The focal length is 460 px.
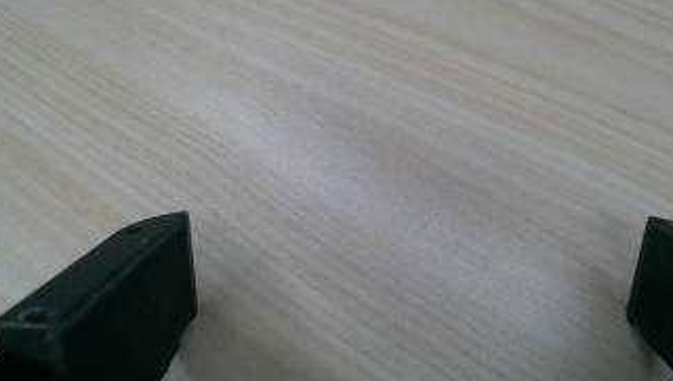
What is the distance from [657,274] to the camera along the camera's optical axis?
75mm

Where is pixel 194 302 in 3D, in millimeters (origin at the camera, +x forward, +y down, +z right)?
(99, 24, -30)

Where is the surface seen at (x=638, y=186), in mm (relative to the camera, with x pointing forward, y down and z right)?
(108, -1, 75)

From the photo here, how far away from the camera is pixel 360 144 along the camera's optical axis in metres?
0.118

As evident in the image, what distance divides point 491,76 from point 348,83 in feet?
0.132

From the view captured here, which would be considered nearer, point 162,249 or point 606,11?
point 162,249

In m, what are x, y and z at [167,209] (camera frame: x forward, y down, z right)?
(0.112, 0.005, -0.040)

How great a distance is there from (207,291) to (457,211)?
60 mm

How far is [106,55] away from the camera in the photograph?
136 mm

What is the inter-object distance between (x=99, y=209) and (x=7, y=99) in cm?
4.8

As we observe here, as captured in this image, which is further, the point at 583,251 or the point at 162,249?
the point at 583,251

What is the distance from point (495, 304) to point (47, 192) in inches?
4.32

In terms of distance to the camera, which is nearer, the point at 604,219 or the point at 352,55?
the point at 604,219

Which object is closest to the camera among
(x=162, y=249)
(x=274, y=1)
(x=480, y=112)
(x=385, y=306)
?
(x=162, y=249)

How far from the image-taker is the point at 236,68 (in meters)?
0.131

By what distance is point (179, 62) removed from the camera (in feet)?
0.438

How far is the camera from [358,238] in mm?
106

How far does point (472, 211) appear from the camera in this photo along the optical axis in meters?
0.108

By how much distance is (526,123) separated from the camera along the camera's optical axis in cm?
11.8

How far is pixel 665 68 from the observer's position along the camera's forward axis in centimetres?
12.4

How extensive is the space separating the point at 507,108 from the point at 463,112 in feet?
0.040

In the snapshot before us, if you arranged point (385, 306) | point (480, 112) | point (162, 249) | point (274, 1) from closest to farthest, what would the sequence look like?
point (162, 249)
point (385, 306)
point (480, 112)
point (274, 1)

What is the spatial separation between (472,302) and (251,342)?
0.048 m
